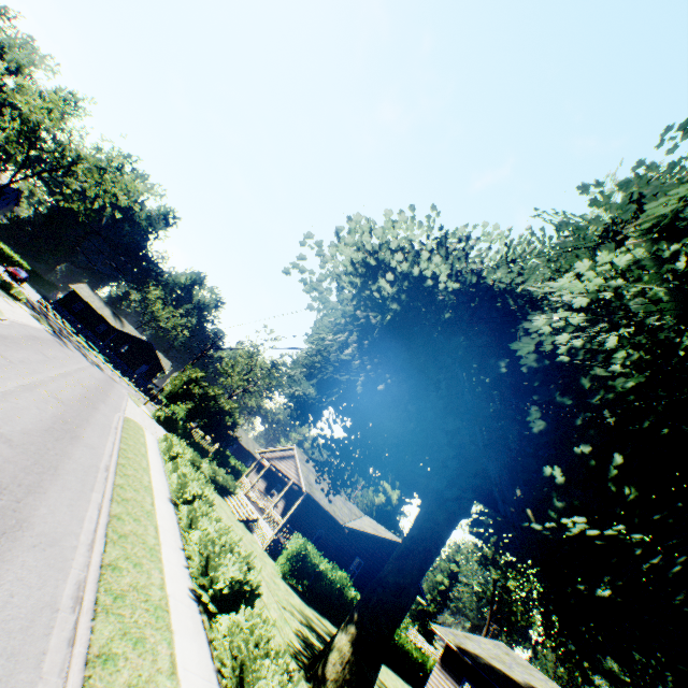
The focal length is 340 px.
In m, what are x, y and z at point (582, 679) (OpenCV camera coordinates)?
(7.07, 9.98, 10.22)

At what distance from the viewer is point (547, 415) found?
8.99 metres

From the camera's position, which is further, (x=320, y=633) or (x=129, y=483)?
(x=320, y=633)

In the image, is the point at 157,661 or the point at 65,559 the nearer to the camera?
the point at 157,661

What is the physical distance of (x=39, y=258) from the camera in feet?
246

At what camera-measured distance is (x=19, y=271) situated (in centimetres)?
4741

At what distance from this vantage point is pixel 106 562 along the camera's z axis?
762cm

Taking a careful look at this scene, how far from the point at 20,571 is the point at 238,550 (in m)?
6.63

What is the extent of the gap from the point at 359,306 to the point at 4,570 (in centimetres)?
1031

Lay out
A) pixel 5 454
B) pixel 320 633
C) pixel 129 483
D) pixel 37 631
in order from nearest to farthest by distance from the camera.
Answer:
pixel 37 631, pixel 5 454, pixel 129 483, pixel 320 633

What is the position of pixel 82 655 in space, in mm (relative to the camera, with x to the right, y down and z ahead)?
(-3903, 4640, 5129)

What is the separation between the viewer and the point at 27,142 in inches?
1938

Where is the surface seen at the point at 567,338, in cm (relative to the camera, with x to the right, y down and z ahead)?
(514, -14, 792)

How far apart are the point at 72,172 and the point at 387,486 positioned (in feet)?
195

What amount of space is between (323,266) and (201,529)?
36.0 feet

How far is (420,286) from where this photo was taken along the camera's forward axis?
1026 centimetres

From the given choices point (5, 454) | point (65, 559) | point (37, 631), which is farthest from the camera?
point (5, 454)

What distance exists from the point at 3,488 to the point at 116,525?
10.2ft

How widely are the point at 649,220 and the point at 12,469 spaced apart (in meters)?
14.4

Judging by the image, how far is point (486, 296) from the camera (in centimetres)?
1218

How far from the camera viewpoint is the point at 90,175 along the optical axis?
47.4 meters

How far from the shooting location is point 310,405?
15945 millimetres

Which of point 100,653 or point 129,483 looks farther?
point 129,483
